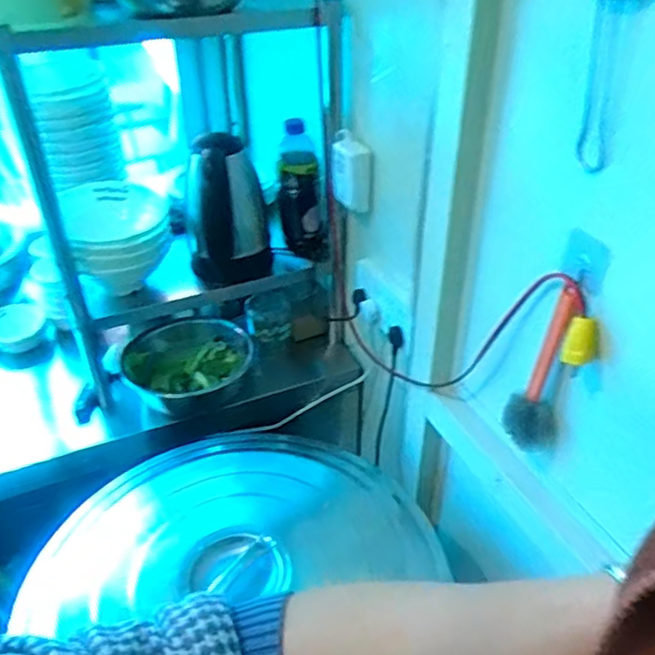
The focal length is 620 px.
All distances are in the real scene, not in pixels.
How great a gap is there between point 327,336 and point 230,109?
2.001 feet

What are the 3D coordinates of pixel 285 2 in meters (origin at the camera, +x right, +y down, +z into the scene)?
(-0.067, -0.522, 0.993)

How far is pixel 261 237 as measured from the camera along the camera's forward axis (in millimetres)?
1109

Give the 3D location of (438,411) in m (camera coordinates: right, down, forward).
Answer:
(0.171, 0.129, 0.956)

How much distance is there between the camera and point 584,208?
24.14 inches

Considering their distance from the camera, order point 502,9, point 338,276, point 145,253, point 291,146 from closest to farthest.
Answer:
1. point 502,9
2. point 145,253
3. point 291,146
4. point 338,276

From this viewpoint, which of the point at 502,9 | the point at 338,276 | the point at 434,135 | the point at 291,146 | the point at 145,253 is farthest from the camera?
the point at 338,276

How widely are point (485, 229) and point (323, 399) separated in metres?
0.540

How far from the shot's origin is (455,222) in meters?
0.830

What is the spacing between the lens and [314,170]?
1126 millimetres

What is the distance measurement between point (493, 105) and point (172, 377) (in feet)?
2.347

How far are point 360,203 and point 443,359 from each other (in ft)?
1.066

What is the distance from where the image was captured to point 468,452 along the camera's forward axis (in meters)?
0.972

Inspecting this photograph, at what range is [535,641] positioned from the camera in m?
0.234

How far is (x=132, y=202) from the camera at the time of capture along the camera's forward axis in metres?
1.068

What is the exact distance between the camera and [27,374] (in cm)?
131.5

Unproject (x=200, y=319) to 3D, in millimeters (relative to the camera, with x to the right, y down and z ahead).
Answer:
(-249, -15, 1211)

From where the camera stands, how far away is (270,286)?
3.772 ft

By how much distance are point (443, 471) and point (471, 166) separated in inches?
19.83

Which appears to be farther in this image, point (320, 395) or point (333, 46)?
point (320, 395)

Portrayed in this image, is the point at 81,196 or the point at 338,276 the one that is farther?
the point at 338,276

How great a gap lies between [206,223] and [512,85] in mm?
587

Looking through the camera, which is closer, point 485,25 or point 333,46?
point 485,25
